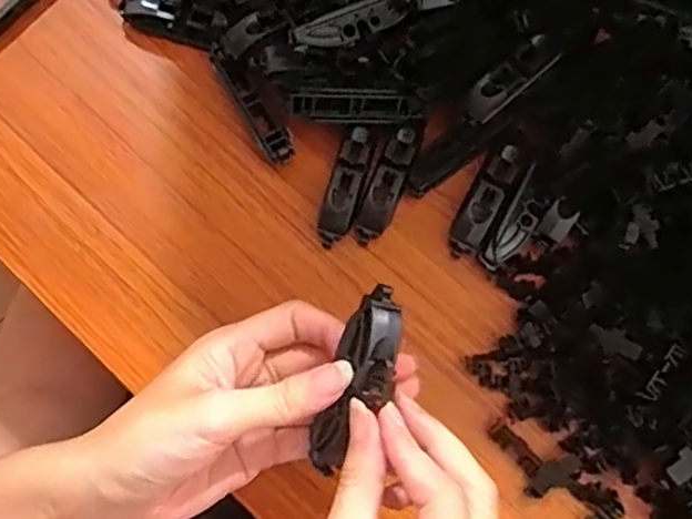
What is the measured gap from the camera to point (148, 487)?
0.258 metres

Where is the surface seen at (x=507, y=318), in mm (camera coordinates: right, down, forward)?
(87, 32, 369)

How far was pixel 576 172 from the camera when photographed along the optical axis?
371 mm

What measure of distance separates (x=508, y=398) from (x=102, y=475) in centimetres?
20.5

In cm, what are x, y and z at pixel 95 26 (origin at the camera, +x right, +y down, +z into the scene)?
(-14.8, -13.8, 39.7)

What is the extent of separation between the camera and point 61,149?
1.235 feet

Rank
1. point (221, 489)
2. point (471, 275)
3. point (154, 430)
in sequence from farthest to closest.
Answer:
1. point (471, 275)
2. point (221, 489)
3. point (154, 430)

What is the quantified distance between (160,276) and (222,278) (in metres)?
0.033

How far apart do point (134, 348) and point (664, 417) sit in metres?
0.267

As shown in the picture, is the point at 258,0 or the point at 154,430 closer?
the point at 154,430

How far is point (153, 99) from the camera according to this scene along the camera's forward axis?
1.287 feet

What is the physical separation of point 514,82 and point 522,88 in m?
0.011

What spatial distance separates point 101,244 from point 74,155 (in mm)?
55

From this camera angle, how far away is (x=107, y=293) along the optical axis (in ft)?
1.170

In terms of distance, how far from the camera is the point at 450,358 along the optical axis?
36.1 centimetres

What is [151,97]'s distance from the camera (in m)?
0.392

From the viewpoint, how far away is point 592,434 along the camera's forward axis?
0.356 metres

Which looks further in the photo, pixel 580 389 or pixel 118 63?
pixel 118 63

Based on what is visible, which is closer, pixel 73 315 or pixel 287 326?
pixel 287 326

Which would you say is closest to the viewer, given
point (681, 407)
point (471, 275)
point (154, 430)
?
point (154, 430)

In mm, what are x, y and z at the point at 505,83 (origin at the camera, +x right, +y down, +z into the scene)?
(86, -95, 369)

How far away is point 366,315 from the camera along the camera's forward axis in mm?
270

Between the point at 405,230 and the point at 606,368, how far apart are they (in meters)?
0.125
